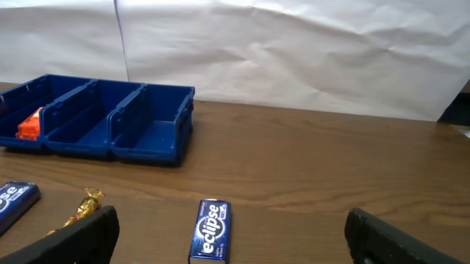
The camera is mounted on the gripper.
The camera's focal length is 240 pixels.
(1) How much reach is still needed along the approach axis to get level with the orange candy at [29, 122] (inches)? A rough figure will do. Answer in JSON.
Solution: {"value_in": 10}
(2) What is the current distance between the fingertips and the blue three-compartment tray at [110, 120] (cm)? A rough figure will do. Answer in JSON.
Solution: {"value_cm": 31}
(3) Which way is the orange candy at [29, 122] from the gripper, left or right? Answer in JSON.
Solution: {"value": "left"}
